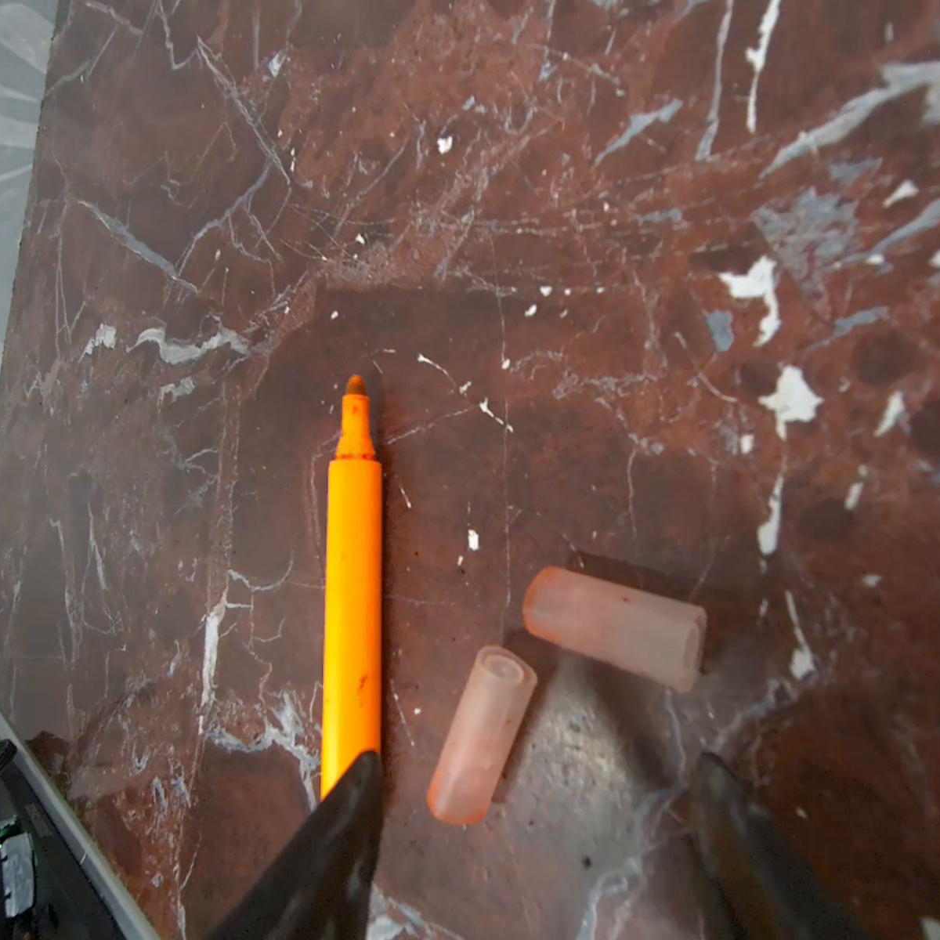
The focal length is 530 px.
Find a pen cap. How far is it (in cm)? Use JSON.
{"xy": [630, 628], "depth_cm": 10.4}
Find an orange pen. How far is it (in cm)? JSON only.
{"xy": [353, 536], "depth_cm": 15.3}
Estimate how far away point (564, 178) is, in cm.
13.7
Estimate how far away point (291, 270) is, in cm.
20.4
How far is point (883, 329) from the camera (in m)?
0.095
